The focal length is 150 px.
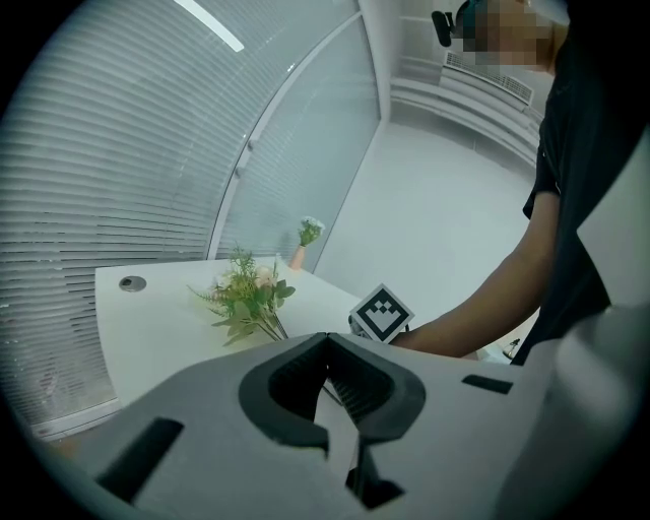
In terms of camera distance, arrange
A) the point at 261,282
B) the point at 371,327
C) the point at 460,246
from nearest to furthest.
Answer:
1. the point at 371,327
2. the point at 261,282
3. the point at 460,246

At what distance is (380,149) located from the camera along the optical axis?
56.61 inches

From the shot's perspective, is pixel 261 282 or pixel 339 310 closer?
pixel 261 282

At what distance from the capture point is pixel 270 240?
82.1 centimetres

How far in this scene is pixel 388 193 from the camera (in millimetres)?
1417

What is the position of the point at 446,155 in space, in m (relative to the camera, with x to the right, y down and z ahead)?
(1.349, -1.153, 1.259)

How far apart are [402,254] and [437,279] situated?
0.432 m

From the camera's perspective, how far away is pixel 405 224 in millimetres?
1375

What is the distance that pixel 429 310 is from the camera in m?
1.318

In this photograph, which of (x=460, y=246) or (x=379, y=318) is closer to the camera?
(x=379, y=318)

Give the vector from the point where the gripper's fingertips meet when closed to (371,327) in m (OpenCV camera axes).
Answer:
(0.051, 0.036, 0.075)

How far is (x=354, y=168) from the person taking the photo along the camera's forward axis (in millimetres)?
1350

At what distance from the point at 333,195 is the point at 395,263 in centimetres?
85.4

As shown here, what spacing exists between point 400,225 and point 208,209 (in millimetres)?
1482

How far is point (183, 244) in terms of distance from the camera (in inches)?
16.28

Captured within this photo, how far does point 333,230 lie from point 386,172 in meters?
0.838

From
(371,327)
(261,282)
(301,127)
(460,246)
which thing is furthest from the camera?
(460,246)

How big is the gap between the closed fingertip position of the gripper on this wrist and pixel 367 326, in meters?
0.096

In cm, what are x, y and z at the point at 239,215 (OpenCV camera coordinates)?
(-35.9, -17.8, 57.6)

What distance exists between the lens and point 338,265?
5.060ft

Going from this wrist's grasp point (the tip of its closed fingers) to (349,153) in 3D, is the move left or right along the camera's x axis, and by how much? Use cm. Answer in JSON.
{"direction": "right", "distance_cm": 19.4}

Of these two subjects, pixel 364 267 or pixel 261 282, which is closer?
pixel 261 282

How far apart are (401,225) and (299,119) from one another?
48.61 inches

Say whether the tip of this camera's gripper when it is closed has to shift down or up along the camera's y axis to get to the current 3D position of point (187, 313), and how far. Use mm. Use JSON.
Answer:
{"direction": "down", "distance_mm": 70}

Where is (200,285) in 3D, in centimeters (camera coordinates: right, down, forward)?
(-36.3, 7.9, 37.0)

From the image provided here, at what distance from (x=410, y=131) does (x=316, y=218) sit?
5.285 feet

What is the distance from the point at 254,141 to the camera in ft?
1.453
